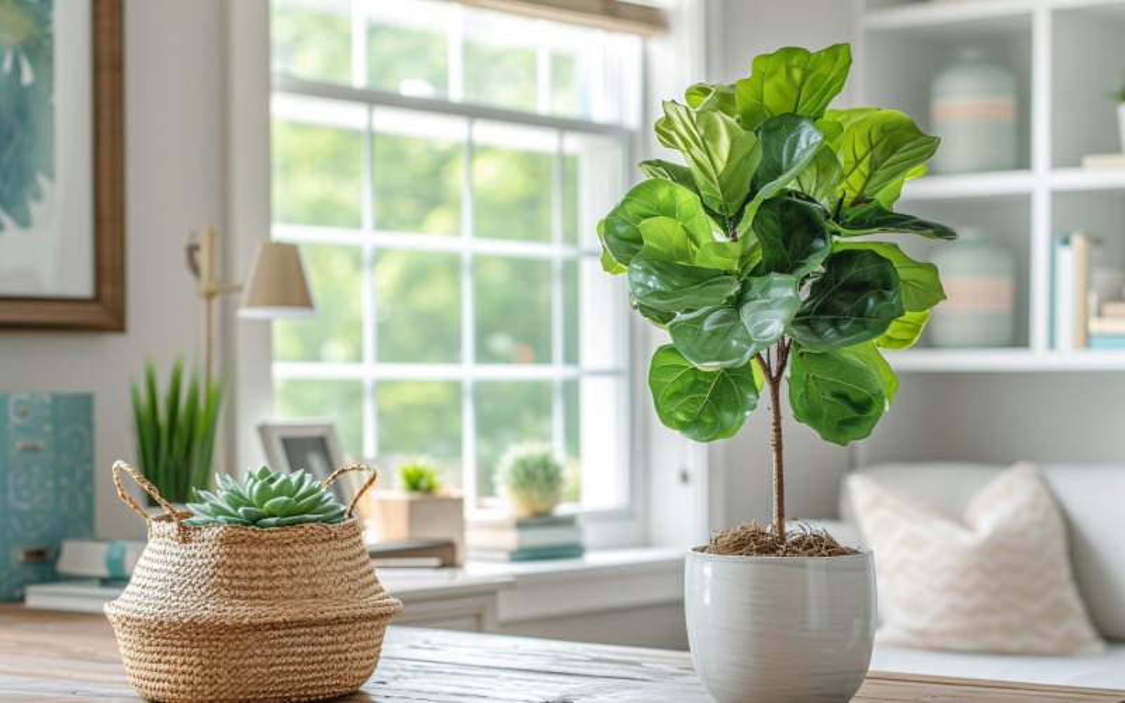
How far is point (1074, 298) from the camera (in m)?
3.846
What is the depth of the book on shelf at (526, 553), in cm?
349.4
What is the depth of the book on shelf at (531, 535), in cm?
348.4
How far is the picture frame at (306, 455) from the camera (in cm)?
299.4
